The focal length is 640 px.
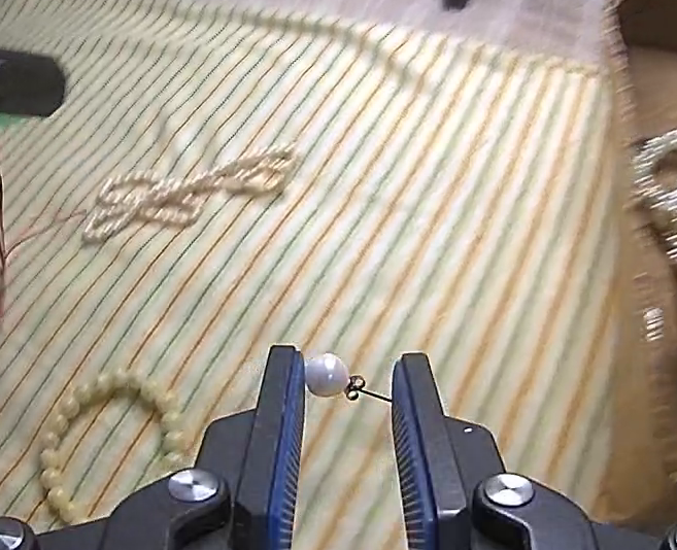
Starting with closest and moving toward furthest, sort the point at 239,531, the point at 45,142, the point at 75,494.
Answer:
1. the point at 239,531
2. the point at 75,494
3. the point at 45,142

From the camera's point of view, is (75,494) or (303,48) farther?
(303,48)

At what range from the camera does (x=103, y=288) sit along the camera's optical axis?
0.803 feet

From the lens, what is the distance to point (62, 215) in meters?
0.27

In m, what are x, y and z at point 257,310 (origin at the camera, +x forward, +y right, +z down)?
(0.235, -0.030, 0.013)

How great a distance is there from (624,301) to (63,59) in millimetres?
320

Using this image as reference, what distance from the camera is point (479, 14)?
0.33m

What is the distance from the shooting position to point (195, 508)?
0.07 meters

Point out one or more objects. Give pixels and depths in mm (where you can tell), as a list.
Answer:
- pearl earring (331, 375): 129 mm
- pearl necklace (184, 195)
- cream bead bracelet (113, 437)

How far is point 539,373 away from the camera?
0.21m

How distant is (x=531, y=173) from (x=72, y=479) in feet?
0.71

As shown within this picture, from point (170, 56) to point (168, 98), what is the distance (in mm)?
35

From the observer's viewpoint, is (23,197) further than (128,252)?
Yes

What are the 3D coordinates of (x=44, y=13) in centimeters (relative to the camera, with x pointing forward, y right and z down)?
(36.5, -19.8, -17.0)

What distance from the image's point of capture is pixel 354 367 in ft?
0.72

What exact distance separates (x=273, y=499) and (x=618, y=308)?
6.40 inches

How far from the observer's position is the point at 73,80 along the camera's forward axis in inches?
12.68

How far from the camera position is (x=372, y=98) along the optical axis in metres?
0.29
